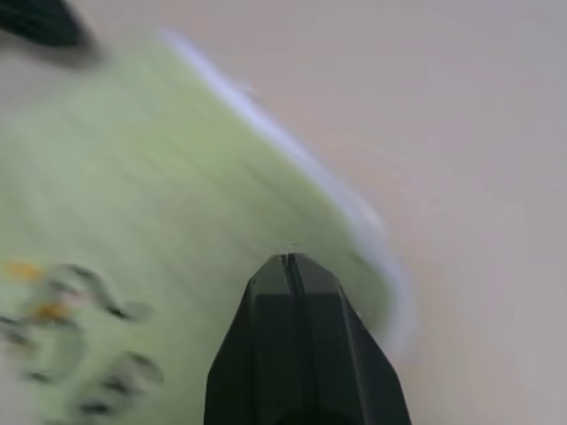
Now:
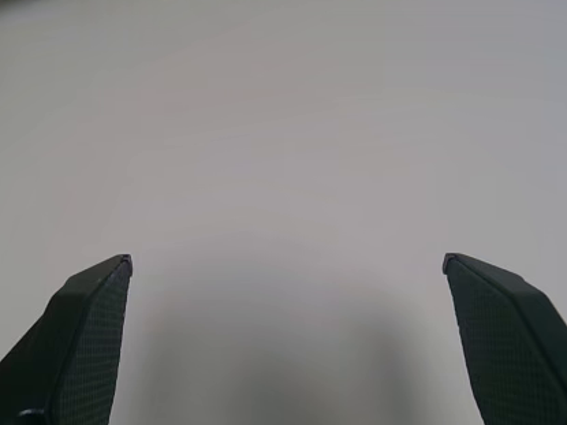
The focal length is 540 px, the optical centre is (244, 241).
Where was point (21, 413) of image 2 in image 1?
on the gripper
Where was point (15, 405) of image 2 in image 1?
on the gripper
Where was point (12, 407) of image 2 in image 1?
on the gripper
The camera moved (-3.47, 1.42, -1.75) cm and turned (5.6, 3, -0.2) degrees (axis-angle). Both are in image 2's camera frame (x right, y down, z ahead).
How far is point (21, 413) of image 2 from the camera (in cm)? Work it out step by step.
Match in image 1: it moves with the camera, so can't triangulate
Estimated depth: about 7.7 cm
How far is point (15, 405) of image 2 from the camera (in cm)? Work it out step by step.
Match in image 1: it moves with the camera, so can't triangulate
Estimated depth: about 7.8 cm
